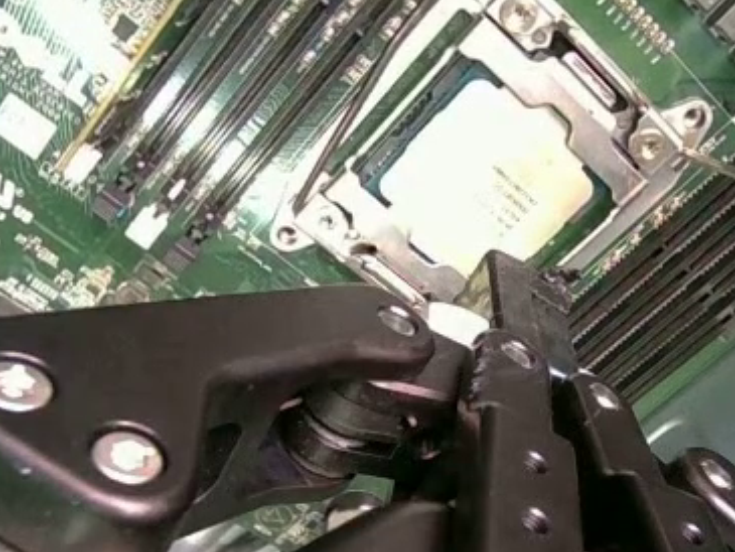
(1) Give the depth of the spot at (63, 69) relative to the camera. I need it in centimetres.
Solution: about 20.5 centimetres
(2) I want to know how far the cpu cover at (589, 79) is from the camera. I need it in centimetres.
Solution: about 18.9 centimetres
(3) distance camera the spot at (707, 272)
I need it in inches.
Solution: about 8.4 inches
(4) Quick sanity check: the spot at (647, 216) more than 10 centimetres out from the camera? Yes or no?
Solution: yes
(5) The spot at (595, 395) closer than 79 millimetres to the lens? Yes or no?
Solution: no
